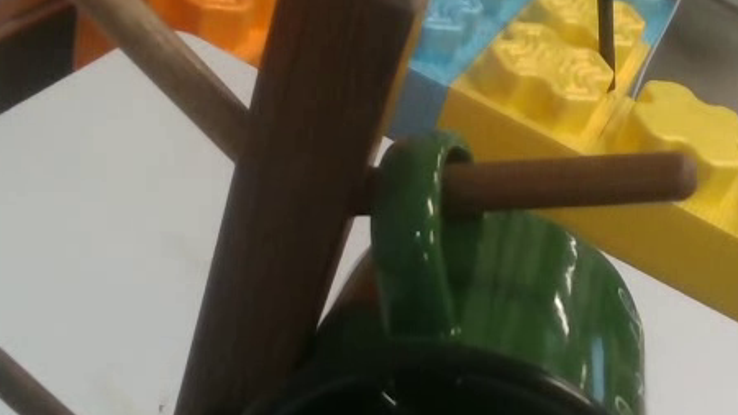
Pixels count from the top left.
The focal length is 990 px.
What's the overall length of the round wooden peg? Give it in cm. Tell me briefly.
Around 4.0 centimeters long.
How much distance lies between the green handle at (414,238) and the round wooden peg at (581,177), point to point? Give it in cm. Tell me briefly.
2.8 centimeters or so.
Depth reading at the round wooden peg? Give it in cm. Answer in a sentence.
It's roughly 15.6 centimeters from the lens.
